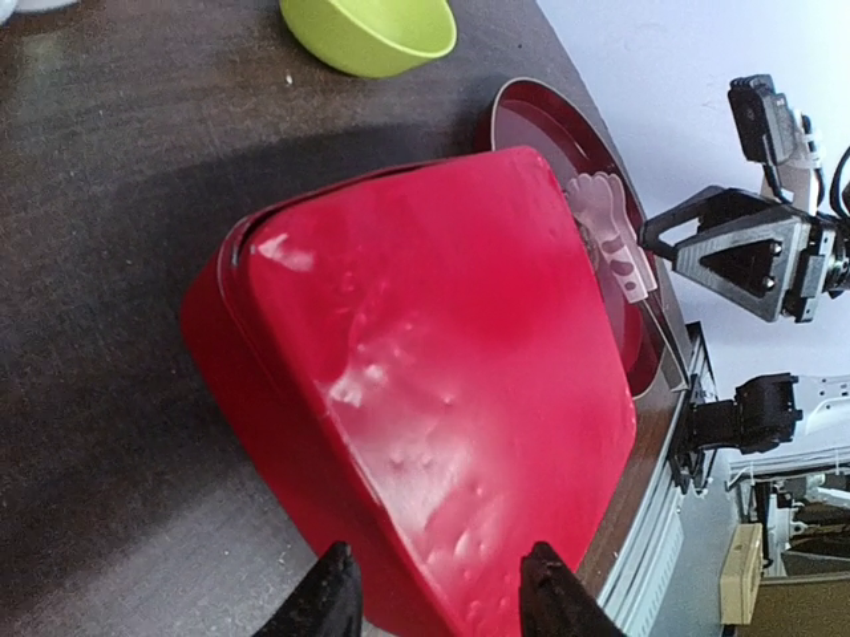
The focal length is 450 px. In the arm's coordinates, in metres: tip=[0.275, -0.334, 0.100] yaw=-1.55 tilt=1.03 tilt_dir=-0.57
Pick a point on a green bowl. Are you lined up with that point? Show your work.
Green bowl: at (367, 39)
Where the gripper would land if it went straight down: (369, 549)
Offset right in the image ≈ -0.018 m
Offset up in the image ≈ 0.212 m
Image right, in the arm's axes = (cos(yaw), sin(yaw)) = (cos(-1.55), sin(-1.55)) = (0.021, -1.000)
Image up, in the arm's axes = (-sin(yaw), cos(yaw)) = (1.000, 0.021)
Move = offset right × image right + offset up × image up = -0.018 × (0.021, -1.000) + 0.212 × (1.000, 0.021) = (0.212, 0.022) m
Target = tip + move = (0.275, -0.334) + (0.212, 0.022) = (0.487, -0.312) m
Distance to move = √(0.212² + 0.022²) = 0.213 m
Lined up (within 0.02 m)? 0.213 ≥ 0.02, so no
